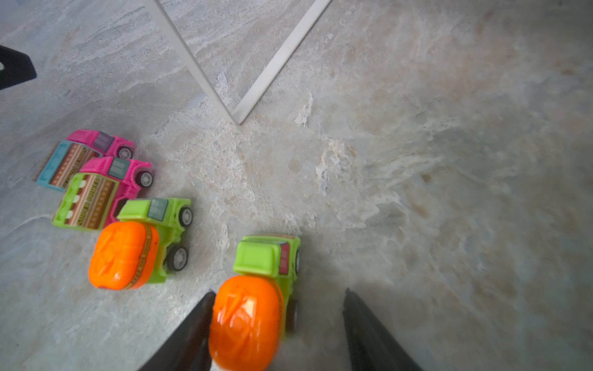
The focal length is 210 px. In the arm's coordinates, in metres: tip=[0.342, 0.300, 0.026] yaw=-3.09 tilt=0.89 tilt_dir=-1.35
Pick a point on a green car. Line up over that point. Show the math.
Green car: pixel (268, 253)
Where the gripper would land: (278, 303)
Gap right in the image ~ 0.000 m
Gap up in the image ~ 0.018 m
Image right, in the arm's axes = (cos(yaw), sin(yaw)) = (cos(-3.09), sin(-3.09)) = (-0.999, -0.052)
Image up, in the arm's axes = (-sin(yaw), cos(yaw)) = (0.052, -0.999)
Move = gap right * image right + gap up * image up = 0.000 * (-0.999, -0.052) + 0.018 * (0.052, -0.999) = (0.001, -0.018) m
Goal = tip + move = (0.342, 0.300) + (0.001, -0.018) = (0.343, 0.282) m
Length of the move = sqrt(0.001**2 + (-0.018)**2) = 0.018 m
Lined up to begin with (within 0.02 m)? 0.018 < 0.02, so yes
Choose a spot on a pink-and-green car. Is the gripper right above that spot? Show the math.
Pink-and-green car: pixel (110, 181)
Where the gripper would land: (278, 303)
Gap right in the image ~ -0.100 m
Gap up in the image ~ 0.061 m
Image right, in the arm's axes = (cos(yaw), sin(yaw)) = (cos(-3.09), sin(-3.09)) = (-0.999, -0.052)
Image up, in the arm's axes = (-sin(yaw), cos(yaw)) = (0.052, -0.999)
Move = gap right * image right + gap up * image up = -0.100 * (-0.999, -0.052) + 0.061 * (0.052, -0.999) = (0.103, -0.056) m
Goal = tip + move = (0.342, 0.300) + (0.103, -0.056) = (0.445, 0.244) m
Length of the move = sqrt(0.103**2 + (-0.056)**2) = 0.117 m
Lined up (within 0.02 m)? 0.117 >= 0.02, so no
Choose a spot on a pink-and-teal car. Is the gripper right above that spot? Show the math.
Pink-and-teal car: pixel (110, 146)
Where the gripper would land: (278, 303)
Gap right in the image ~ -0.121 m
Gap up in the image ~ 0.093 m
Image right, in the arm's axes = (cos(yaw), sin(yaw)) = (cos(-3.09), sin(-3.09)) = (-0.999, -0.052)
Image up, in the arm's axes = (-sin(yaw), cos(yaw)) = (0.052, -0.999)
Move = gap right * image right + gap up * image up = -0.121 * (-0.999, -0.052) + 0.093 * (0.052, -0.999) = (0.126, -0.087) m
Goal = tip + move = (0.342, 0.300) + (0.126, -0.087) = (0.468, 0.213) m
Length of the move = sqrt(0.126**2 + (-0.087)**2) = 0.153 m
Lined up (within 0.02 m)? 0.153 >= 0.02, so no
